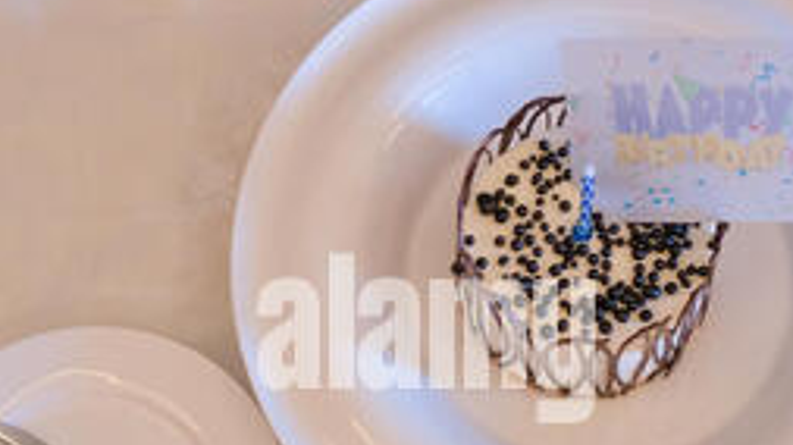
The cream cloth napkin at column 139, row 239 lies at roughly 69.9 cm from the camera.
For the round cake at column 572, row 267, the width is 12.0 cm.
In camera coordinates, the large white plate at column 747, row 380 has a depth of 65.7 cm.
